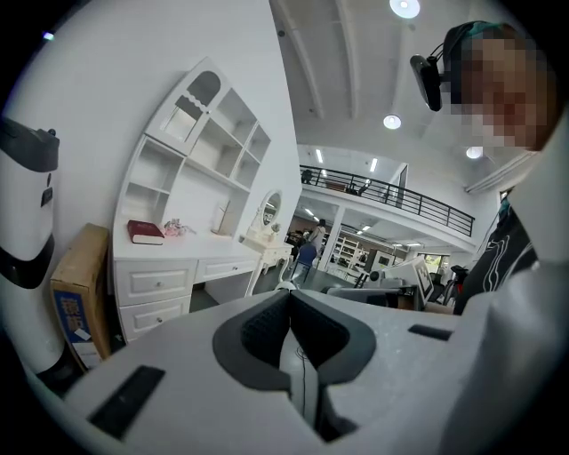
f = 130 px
(1) Please report the distance between the lens and the spot at [368, 264]. [meters] Answer in JSON.
Solution: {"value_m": 2.30}
(2) How far does the camera sit from the spot at [195, 256] (meters)? Answer in JSON.
Solution: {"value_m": 0.59}
(3) Range to the spot at [218, 182] (meters)? Answer in JSON.
Solution: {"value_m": 1.15}
(4) depth of the spot at [316, 249]
[meters] Answer in JSON.
Solution: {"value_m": 3.17}
